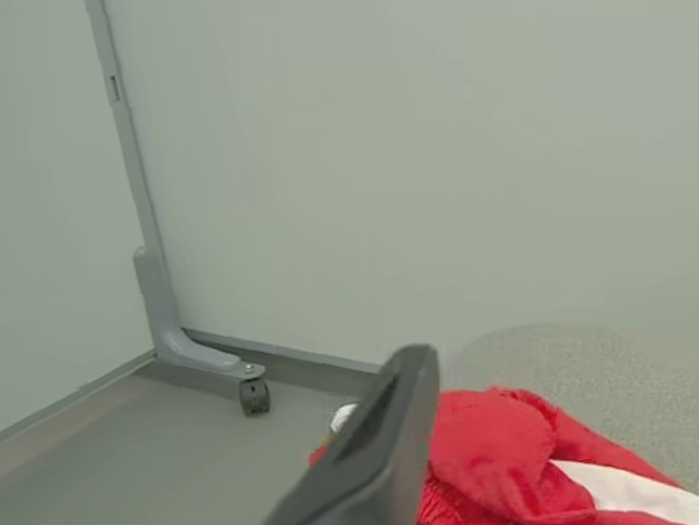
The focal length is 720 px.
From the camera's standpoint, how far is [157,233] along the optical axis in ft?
3.865

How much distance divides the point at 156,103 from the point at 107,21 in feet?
0.384

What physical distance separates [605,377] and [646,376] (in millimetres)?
27

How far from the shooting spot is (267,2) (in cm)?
92.7

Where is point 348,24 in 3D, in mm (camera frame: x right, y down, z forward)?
(3, -273, 873)

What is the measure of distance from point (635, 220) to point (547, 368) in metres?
0.356

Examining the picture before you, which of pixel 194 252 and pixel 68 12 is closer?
pixel 68 12

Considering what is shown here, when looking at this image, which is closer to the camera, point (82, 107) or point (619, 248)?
point (619, 248)

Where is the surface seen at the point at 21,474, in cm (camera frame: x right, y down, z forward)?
(-42.2, 28.2, 105.5)

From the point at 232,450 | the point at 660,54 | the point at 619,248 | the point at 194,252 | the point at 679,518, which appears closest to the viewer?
the point at 679,518

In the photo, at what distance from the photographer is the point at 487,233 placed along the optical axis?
0.860m

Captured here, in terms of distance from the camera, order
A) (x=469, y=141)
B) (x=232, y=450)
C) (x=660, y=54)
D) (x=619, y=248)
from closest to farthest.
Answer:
(x=660, y=54)
(x=619, y=248)
(x=469, y=141)
(x=232, y=450)

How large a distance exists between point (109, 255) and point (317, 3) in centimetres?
48.6

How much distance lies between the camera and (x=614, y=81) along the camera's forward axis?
0.716 m

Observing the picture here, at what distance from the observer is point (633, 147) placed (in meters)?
0.724

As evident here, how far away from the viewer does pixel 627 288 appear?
0.778m

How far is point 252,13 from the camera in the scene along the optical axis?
3.093 feet

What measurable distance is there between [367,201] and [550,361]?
0.500m

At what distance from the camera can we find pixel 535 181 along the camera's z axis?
2.631ft

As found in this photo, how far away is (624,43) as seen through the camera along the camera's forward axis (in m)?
0.698

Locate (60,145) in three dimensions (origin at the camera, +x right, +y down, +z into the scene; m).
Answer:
(-0.358, -0.147, 1.060)

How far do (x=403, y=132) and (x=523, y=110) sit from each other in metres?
0.158

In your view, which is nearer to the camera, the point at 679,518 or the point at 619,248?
the point at 679,518
